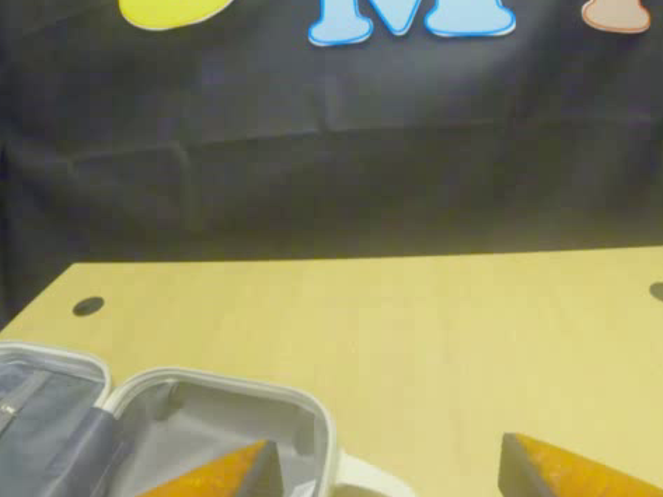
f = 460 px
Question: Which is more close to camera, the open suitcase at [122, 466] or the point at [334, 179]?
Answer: the open suitcase at [122, 466]

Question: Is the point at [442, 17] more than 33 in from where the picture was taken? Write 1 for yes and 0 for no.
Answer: 0

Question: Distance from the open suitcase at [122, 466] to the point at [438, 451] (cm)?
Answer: 29.1 cm

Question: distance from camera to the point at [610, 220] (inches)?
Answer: 29.1 in

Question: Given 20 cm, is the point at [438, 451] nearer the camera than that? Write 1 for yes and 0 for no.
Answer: 0

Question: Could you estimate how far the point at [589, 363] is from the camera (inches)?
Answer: 16.4 in

